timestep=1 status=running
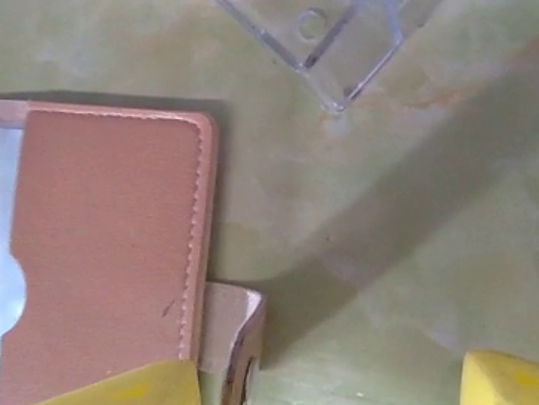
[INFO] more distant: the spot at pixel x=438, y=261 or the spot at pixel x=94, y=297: the spot at pixel x=94, y=297
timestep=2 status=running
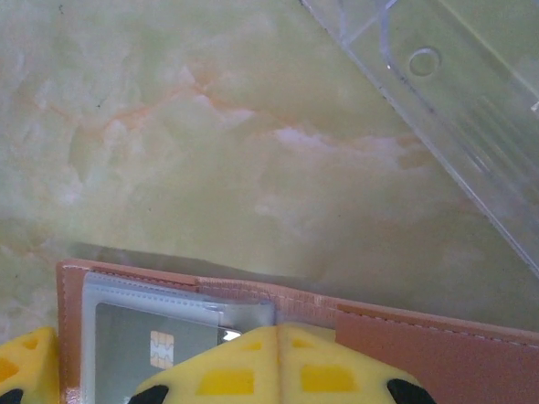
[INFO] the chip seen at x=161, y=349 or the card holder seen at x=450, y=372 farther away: the chip
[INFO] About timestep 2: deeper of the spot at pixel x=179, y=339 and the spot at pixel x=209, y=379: the spot at pixel x=179, y=339
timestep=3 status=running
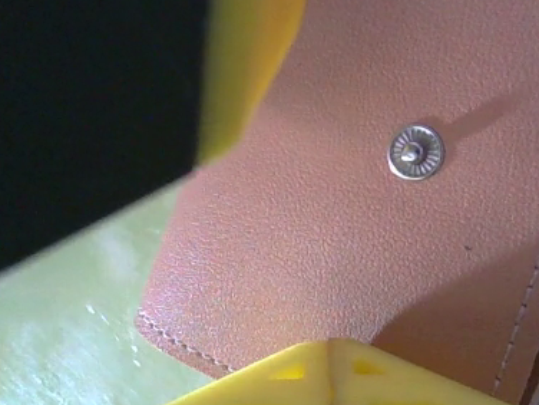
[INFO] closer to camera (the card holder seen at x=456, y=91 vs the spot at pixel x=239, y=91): the spot at pixel x=239, y=91
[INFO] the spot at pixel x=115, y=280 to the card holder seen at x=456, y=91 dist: 9.9 cm
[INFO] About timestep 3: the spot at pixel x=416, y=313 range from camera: 8.9 cm
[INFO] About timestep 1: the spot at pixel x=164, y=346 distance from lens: 14.6 cm
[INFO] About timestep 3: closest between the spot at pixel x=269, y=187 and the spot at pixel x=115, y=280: the spot at pixel x=269, y=187
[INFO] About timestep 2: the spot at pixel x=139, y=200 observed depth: 12.3 cm
